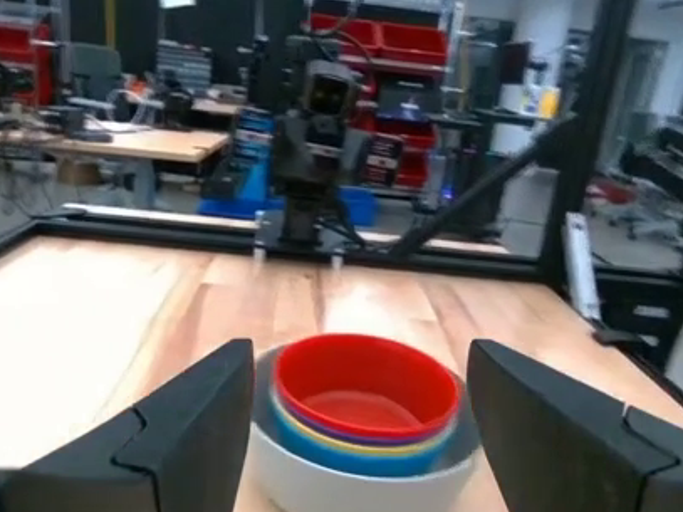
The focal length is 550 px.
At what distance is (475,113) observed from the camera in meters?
3.643

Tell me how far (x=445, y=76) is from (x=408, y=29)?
39.3 centimetres

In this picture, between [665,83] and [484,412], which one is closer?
[484,412]

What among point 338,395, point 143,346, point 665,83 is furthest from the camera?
point 665,83

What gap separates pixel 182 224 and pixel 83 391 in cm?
41.1

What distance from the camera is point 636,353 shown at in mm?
591

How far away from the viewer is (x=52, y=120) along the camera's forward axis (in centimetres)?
205.2

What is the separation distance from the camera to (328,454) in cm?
28.8

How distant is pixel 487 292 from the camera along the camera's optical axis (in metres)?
0.719

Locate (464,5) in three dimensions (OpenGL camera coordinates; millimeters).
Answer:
(825, 1695, -3770)

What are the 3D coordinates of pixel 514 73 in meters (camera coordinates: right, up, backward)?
(1.123, 1.193, -3.636)

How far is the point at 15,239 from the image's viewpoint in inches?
26.23

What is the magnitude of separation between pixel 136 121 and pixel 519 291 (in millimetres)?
2308

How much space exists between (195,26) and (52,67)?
38.00 inches

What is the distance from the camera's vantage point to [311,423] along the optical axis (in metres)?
0.299

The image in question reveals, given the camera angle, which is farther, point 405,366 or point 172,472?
point 405,366

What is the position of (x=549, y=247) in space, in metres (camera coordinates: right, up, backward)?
(0.286, 0.011, -0.764)

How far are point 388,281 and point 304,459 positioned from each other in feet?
1.441

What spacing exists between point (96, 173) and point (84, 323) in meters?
3.243

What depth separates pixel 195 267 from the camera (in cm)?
67.4

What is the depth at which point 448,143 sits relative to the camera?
3.708 m

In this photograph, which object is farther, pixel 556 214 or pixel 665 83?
pixel 665 83

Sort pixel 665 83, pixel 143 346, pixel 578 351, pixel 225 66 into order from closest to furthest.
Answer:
pixel 143 346
pixel 578 351
pixel 225 66
pixel 665 83
